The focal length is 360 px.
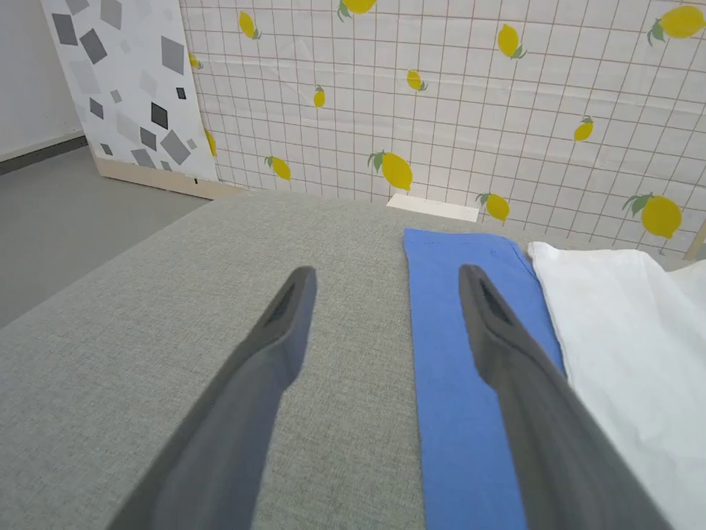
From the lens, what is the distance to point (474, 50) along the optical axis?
2.310 feet

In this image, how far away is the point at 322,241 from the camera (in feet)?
1.137

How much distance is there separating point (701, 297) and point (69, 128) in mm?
2107

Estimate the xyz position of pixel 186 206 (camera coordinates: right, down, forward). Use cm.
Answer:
(-54.6, -19.4, 120.5)

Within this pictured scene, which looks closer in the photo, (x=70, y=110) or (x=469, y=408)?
(x=469, y=408)

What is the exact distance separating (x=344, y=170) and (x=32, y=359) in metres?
0.824

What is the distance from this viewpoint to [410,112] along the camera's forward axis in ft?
2.700

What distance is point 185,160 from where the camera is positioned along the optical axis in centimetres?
116.9

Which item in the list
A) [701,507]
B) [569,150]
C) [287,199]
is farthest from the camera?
[569,150]

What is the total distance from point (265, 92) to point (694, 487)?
1.031 meters

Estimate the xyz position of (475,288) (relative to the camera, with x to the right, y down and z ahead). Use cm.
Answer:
(3.6, 0.7, 10.6)

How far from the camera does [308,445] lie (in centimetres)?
18.3

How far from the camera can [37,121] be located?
1.472m

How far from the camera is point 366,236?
1.164 ft

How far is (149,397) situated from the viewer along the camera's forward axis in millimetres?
210

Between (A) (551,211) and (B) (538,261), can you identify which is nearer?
(B) (538,261)

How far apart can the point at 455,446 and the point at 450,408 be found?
0.069ft
